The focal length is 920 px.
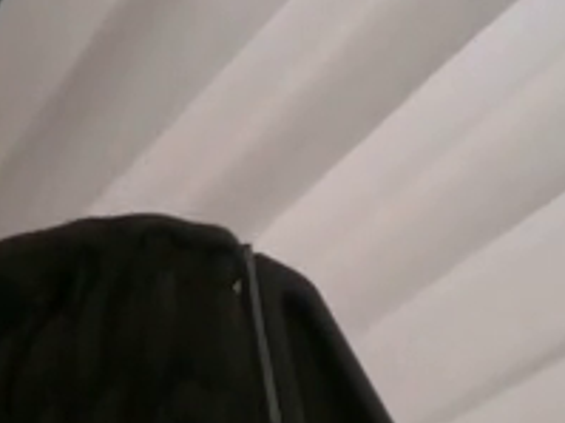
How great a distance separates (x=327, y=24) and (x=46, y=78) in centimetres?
31.4

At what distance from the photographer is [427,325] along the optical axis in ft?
3.778

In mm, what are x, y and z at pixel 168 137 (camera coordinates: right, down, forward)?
(-126, -80, 1012)

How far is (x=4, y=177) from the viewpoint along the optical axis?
3.606 ft

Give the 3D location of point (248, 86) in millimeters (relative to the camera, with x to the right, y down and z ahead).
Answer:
(-37, -125, 949)

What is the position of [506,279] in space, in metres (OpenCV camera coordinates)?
(0.251, 0.080, 1.073)

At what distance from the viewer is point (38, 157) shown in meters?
1.068

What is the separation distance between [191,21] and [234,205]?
0.241 meters

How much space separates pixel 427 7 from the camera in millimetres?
858

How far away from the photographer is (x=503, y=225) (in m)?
1.017

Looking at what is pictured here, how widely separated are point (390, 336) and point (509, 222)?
24.1 centimetres

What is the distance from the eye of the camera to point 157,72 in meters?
0.955

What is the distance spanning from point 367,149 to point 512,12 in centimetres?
20.2

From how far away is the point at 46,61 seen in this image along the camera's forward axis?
971mm

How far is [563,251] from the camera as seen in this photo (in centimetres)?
102.7

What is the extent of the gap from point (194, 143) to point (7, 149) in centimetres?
23.7

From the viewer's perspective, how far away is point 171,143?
1017 millimetres
